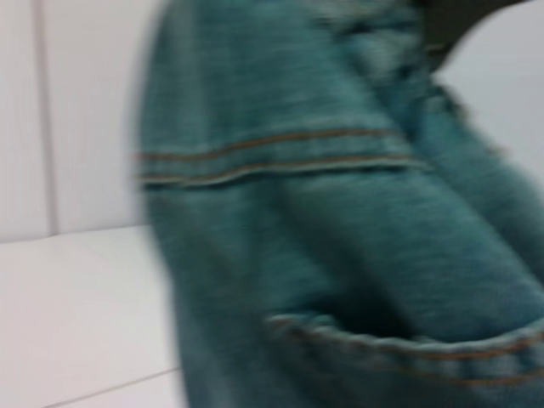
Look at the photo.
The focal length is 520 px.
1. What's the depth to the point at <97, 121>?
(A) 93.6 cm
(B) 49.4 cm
A
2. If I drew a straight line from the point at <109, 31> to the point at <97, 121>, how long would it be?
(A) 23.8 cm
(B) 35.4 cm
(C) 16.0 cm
C
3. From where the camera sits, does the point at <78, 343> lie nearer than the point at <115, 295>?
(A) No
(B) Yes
B
